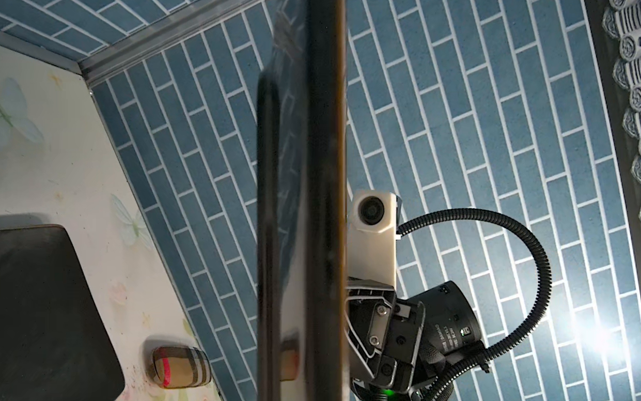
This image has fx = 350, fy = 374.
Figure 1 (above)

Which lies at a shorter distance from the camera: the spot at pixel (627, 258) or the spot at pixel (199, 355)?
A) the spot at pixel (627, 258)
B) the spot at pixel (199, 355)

B) the spot at pixel (199, 355)

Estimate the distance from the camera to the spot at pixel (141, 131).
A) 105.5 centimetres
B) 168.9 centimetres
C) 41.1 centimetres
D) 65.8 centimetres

D) 65.8 centimetres

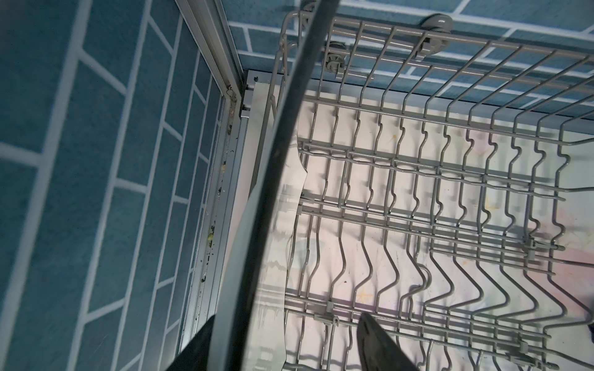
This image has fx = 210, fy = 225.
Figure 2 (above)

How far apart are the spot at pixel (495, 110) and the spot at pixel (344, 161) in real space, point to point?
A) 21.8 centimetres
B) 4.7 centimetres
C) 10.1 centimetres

A) 21.8 centimetres

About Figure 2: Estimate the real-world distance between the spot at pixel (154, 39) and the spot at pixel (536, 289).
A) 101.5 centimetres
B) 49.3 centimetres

B) 49.3 centimetres

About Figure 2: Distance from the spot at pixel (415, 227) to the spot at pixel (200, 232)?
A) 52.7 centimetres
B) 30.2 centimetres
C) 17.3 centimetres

B) 30.2 centimetres

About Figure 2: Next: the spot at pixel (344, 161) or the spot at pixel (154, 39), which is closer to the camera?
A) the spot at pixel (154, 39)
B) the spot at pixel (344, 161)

A) the spot at pixel (154, 39)

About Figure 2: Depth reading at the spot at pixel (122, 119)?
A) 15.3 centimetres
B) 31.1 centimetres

A) 15.3 centimetres

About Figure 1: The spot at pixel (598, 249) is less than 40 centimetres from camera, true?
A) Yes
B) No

B) No

